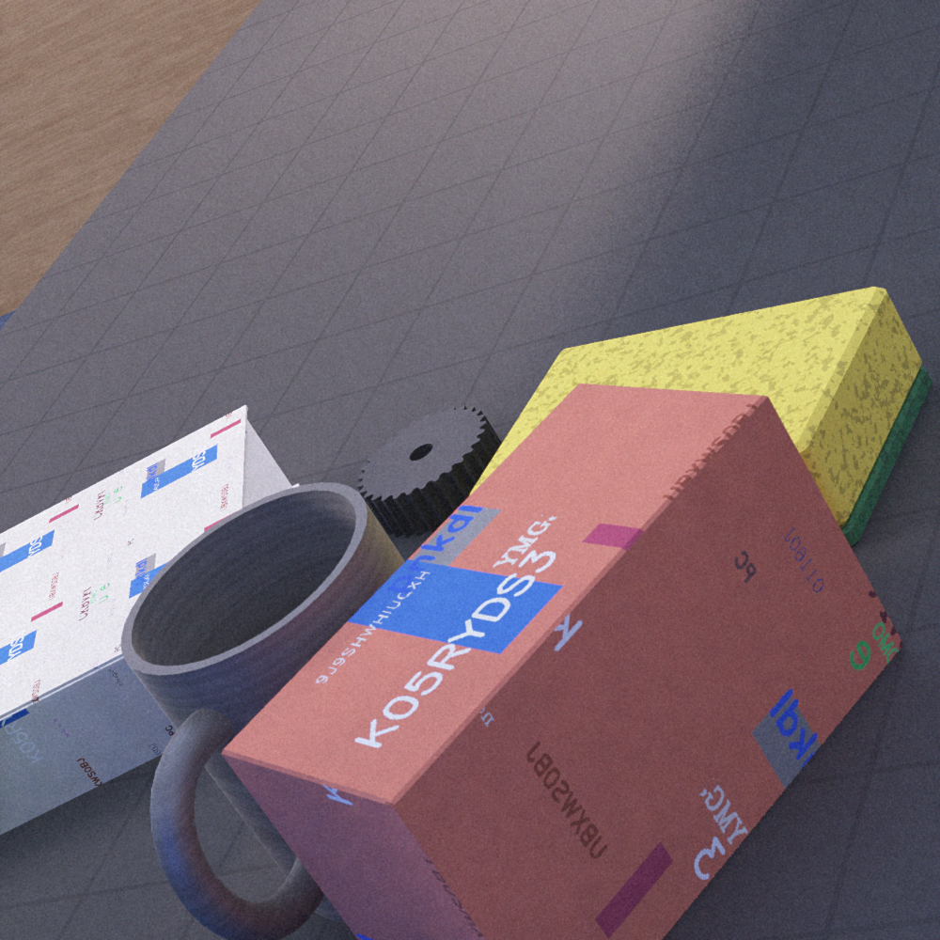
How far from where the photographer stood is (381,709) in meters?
0.508

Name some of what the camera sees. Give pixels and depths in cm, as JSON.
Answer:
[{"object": "box", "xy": [576, 681], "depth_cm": 50.5}]

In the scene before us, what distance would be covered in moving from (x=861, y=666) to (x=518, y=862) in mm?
106

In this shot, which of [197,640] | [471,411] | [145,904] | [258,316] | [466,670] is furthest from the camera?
[258,316]

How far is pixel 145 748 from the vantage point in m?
0.702

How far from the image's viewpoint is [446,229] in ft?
3.009

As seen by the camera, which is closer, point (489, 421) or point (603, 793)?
point (603, 793)

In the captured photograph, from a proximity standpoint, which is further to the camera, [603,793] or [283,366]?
[283,366]

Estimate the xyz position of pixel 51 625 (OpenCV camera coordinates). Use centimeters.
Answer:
(-12.6, 4.7, 72.6)

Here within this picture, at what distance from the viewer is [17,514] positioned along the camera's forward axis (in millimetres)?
904

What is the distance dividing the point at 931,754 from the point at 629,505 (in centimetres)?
8.7

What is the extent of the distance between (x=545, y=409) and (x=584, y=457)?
128mm

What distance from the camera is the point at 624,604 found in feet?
1.679

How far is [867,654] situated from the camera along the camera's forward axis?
1.835 feet

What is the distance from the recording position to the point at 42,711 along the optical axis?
69.4 centimetres

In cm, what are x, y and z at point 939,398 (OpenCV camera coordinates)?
(12.6, -1.9, 64.7)

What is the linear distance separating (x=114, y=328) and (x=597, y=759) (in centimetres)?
54.7

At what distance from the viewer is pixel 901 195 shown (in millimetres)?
751
